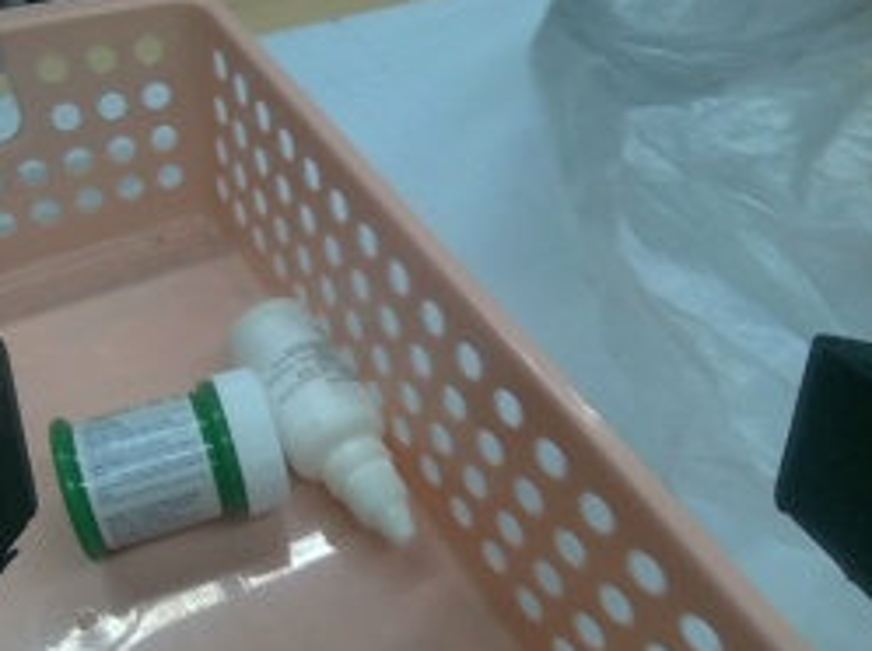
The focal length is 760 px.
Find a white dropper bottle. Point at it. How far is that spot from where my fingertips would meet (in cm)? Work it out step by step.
Where the fingertips would meet: pixel (401, 377), depth: about 10.8 cm
White dropper bottle: pixel (327, 418), depth: about 20.9 cm
Forward = object depth - fingertip depth = 20.9 - 10.8 = 10.1 cm
Right of the fingertips: about -1.6 cm
Down from the fingertips: about 0.7 cm
Total distance = sqrt(forward^2 + right^2 + down^2) = sqrt(10.1^2 + (-1.6)^2 + 0.7^2) = 10.2 cm
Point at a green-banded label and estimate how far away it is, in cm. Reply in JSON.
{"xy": [166, 460], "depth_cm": 19.2}
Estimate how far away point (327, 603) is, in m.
0.209
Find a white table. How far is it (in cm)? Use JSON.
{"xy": [467, 96], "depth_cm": 35.4}
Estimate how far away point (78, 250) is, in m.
0.272
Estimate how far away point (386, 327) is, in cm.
20.4
